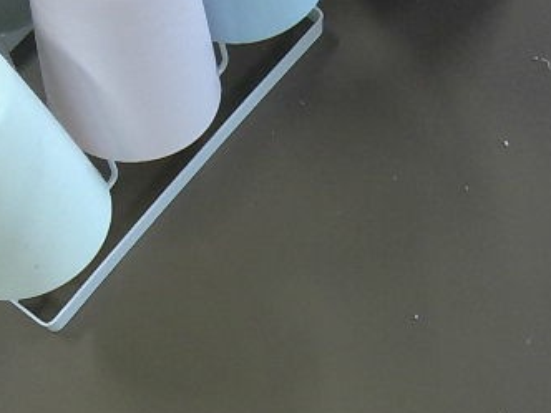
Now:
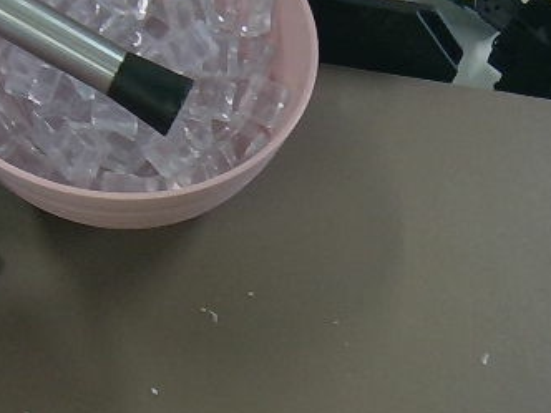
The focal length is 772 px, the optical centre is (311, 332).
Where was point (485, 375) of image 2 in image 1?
out of view
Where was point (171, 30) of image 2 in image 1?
out of view
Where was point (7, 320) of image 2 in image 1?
[353, 93]
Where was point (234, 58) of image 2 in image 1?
out of view
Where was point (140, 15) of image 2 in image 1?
out of view
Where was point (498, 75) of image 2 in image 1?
out of view
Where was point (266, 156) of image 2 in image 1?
out of view
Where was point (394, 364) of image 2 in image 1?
out of view
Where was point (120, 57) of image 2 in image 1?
out of view
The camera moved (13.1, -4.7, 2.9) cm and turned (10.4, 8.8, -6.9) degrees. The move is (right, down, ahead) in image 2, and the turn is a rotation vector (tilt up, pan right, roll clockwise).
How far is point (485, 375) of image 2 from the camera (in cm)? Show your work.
Same point in image 1: out of view, so can't triangulate
Estimated depth ≈ 46.0 cm
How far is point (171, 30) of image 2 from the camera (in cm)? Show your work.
Same point in image 1: out of view, so can't triangulate
Estimated depth ≈ 42.5 cm
